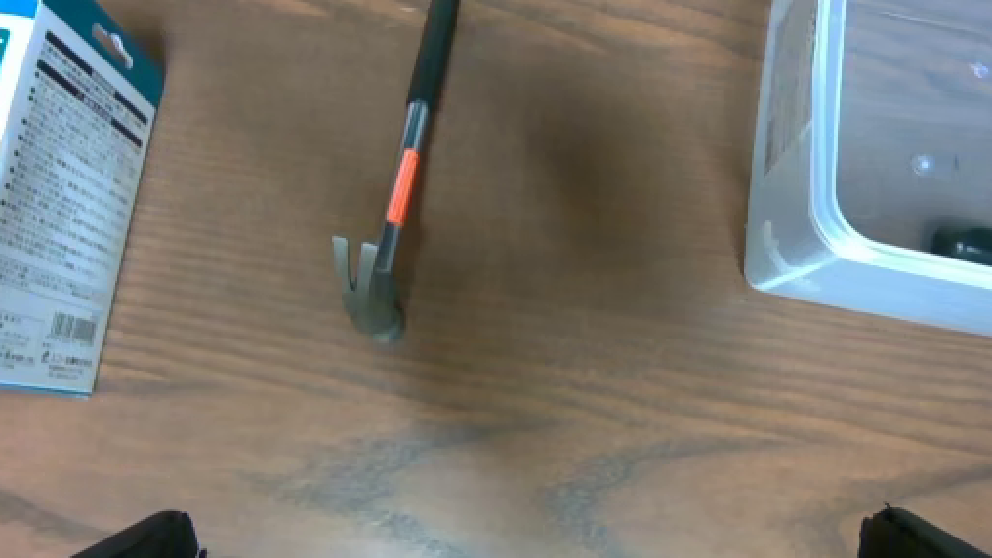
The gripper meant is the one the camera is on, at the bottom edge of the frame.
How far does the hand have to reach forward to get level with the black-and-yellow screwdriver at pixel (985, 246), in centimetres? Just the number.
21.6
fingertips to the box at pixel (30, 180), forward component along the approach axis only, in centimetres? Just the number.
14.6
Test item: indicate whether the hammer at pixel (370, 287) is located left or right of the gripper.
left
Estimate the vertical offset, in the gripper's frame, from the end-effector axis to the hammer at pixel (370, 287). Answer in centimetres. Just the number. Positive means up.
-3.0
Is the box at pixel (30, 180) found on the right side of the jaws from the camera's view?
No.
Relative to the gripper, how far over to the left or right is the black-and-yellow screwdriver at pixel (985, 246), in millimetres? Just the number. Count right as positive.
210
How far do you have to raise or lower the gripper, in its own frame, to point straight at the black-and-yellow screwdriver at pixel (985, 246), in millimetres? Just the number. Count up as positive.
-30
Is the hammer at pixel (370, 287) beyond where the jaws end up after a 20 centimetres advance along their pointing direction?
No.
